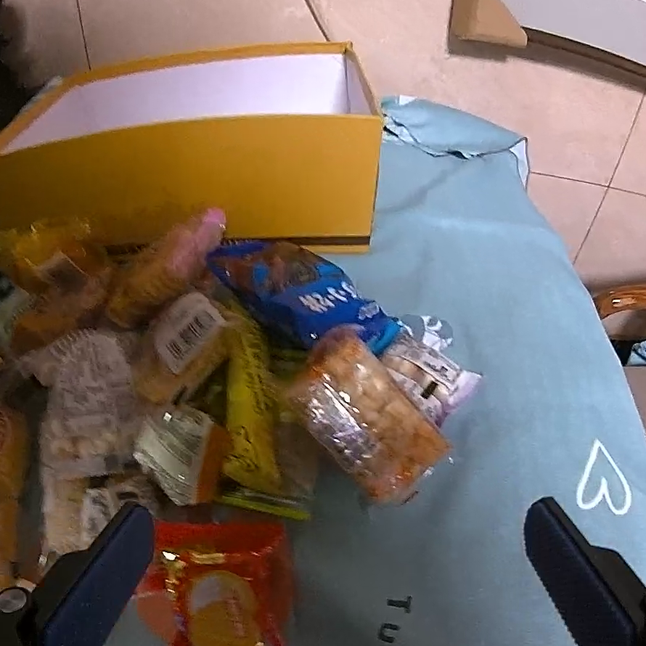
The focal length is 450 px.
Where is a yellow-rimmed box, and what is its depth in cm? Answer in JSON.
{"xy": [271, 136], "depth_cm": 25.8}
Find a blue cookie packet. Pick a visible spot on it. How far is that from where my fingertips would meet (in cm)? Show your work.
Where the fingertips would meet: at (345, 501), depth ≈ 12.9 cm
Blue cookie packet: at (287, 287), depth ≈ 26.1 cm
Ahead = object depth − fingertip depth = 26.1 − 12.9 = 13.2 cm
Right of the fingertips ≈ -3.3 cm
Down from the fingertips ≈ -9.1 cm
Distance = √(ahead² + right² + down²) = √(13.2² + (-3.3)² + (-9.1)²) = 16.4 cm
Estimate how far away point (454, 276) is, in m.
0.337
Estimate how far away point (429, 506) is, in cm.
23.2
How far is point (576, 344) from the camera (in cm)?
30.1
